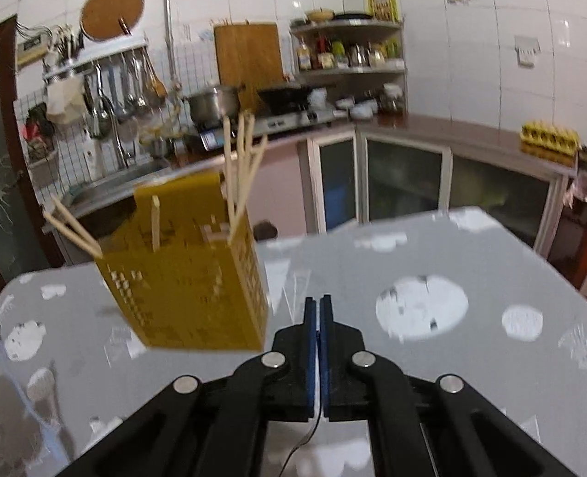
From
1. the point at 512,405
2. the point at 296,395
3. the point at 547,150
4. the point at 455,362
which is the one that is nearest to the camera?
the point at 296,395

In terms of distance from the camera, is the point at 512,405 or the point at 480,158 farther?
the point at 480,158

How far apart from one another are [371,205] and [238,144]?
1.455 meters

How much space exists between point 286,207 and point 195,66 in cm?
97.9

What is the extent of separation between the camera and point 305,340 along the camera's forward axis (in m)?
0.093

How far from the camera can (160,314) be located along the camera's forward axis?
0.852ft

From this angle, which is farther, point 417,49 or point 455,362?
point 417,49

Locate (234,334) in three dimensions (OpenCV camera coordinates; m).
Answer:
(-0.060, 0.096, 0.268)

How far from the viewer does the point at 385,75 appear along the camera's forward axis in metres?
1.651

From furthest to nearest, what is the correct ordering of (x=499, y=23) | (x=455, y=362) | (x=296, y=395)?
(x=499, y=23), (x=455, y=362), (x=296, y=395)

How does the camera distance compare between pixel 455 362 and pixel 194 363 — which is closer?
pixel 455 362

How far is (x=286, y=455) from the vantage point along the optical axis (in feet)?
0.583

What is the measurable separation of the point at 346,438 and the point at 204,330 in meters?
0.168

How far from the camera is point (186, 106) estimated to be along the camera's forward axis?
4.535 feet

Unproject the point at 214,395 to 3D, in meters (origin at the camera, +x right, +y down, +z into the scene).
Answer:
(-0.024, 0.046, 0.072)

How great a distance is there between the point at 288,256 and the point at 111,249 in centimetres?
23.9

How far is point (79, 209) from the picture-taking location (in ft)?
2.634

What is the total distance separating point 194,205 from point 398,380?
0.263 metres

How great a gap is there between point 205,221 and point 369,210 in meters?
1.446

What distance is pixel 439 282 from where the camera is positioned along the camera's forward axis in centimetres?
32.0

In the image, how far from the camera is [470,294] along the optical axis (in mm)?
292

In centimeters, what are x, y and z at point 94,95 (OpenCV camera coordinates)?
(-103.6, -70.7, 104.0)

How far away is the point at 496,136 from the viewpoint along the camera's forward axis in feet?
3.298
